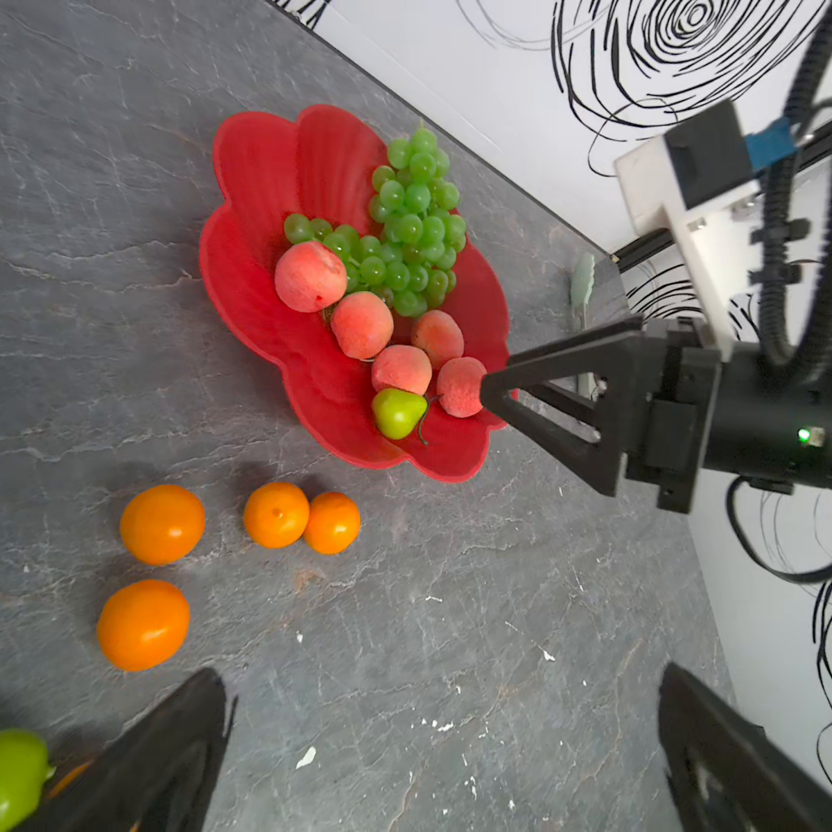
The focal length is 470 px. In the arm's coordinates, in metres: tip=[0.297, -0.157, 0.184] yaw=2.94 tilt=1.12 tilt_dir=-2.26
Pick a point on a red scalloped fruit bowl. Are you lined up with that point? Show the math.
Red scalloped fruit bowl: pixel (280, 165)
Going straight down, the gripper lands at: (174, 674)
Error right in the image: about -0.009 m, ignoring height (the point only appears right of the landing spot because of the viewpoint)
Error up in the image: about 0.275 m
Image right, in the arm's axes = (cos(yaw), sin(yaw)) = (cos(2.94), sin(2.94)) = (-0.980, 0.200)
Image up, in the arm's axes = (-sin(yaw), cos(yaw)) = (-0.200, -0.980)
Move = error right * image right + error up * image up = -0.009 * (-0.980, 0.200) + 0.275 * (-0.200, -0.980) = (-0.046, -0.271) m
Target = tip + move = (0.297, -0.157) + (-0.046, -0.271) = (0.251, -0.428) m
Distance to move = sqrt((-0.046)^2 + (-0.271)^2) = 0.275 m
Lined up (within 0.02 m)? 0.275 >= 0.02, so no
